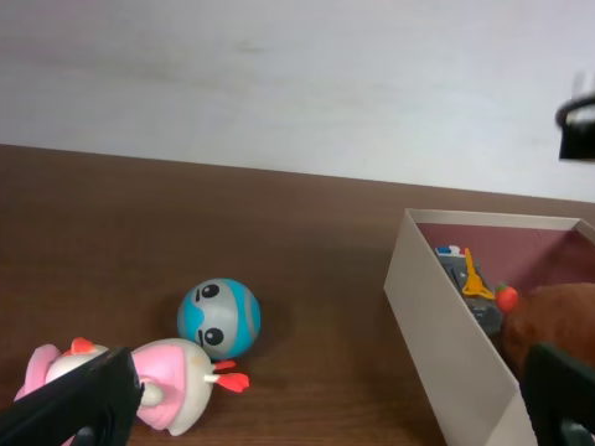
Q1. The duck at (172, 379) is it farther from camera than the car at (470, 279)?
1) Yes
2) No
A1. 2

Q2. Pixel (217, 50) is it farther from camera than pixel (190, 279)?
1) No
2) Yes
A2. 2

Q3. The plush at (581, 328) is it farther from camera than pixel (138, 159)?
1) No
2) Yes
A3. 1

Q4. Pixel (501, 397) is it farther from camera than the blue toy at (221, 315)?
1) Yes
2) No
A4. 2

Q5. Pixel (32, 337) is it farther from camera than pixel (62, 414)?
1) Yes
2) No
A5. 1

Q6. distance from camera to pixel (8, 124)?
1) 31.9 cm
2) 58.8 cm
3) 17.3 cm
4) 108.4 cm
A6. 2

